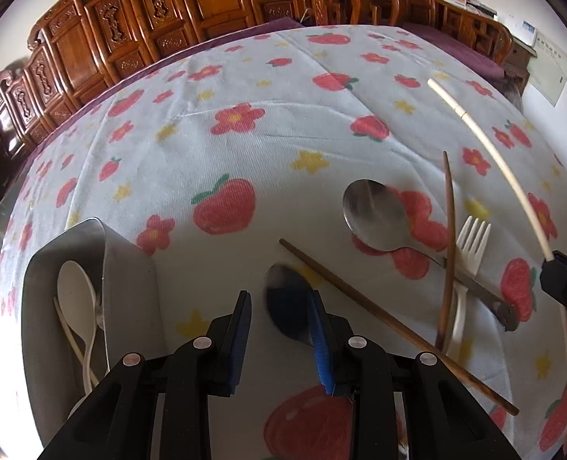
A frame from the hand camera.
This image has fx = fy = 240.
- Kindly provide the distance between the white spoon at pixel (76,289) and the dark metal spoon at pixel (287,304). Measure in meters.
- 0.154 meters
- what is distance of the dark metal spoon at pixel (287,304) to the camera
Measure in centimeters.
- 13.0 centimeters
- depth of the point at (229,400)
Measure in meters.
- 0.108 meters
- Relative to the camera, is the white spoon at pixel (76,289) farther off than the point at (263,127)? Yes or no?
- no
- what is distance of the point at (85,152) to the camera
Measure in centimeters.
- 25.9 centimeters
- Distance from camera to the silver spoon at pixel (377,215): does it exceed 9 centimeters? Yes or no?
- yes
